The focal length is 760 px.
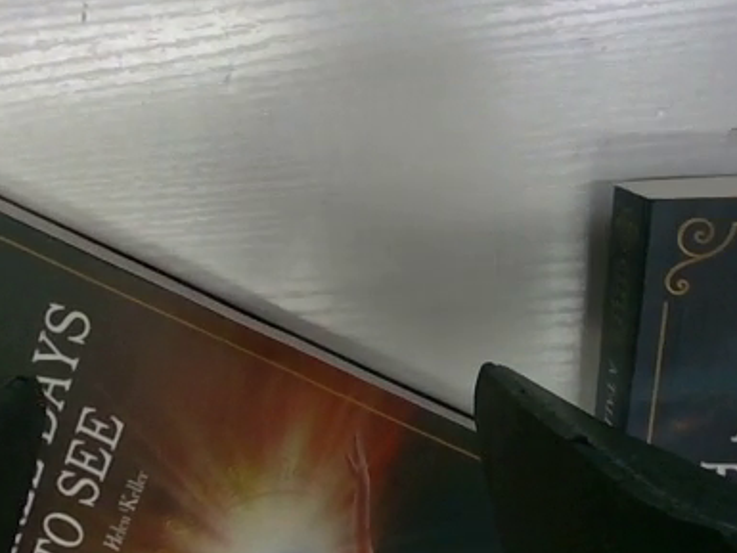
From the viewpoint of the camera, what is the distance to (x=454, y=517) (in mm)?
214

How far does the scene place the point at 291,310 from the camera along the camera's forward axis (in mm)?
211

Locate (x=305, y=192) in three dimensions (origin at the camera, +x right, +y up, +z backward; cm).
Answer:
(-1.8, 2.3, -20.2)

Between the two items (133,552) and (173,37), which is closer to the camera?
(173,37)

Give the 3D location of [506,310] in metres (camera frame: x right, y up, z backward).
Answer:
(0.036, -0.009, -0.206)

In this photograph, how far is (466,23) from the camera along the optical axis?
190 millimetres

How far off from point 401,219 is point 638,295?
0.062 m

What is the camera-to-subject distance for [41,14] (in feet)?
0.637

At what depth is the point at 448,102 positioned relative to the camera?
0.194 m

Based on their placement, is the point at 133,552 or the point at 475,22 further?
the point at 133,552

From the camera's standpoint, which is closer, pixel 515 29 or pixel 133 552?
pixel 515 29

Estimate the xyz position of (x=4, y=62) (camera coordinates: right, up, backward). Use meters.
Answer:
(-0.101, 0.060, -0.198)

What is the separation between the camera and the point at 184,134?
0.200 m

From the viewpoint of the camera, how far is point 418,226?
0.202 m

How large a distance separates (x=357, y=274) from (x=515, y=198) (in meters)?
0.046

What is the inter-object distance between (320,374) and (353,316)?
18 mm

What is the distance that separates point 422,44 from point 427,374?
0.088 meters

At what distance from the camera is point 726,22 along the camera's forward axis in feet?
0.612

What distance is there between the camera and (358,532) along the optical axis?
0.715ft

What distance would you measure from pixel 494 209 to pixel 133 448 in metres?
0.124

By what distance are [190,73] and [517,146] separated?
88 millimetres
